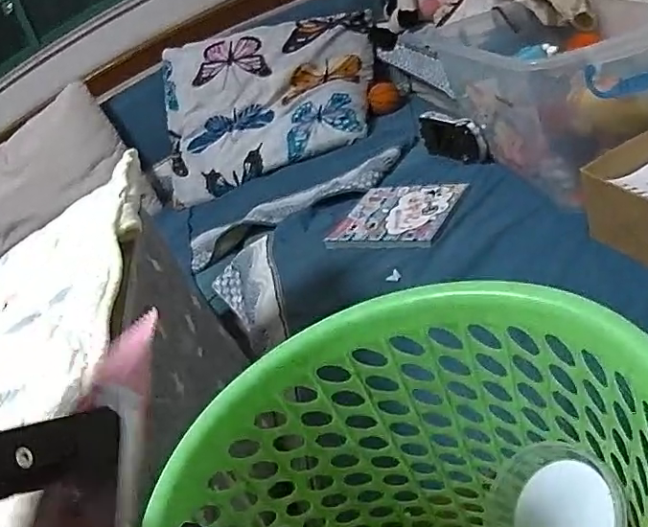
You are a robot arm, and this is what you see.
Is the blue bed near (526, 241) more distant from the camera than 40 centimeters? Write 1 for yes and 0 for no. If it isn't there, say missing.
1
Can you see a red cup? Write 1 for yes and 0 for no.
0
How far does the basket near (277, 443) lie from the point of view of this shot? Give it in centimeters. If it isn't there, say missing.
33.8 centimeters.
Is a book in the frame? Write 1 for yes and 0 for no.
1
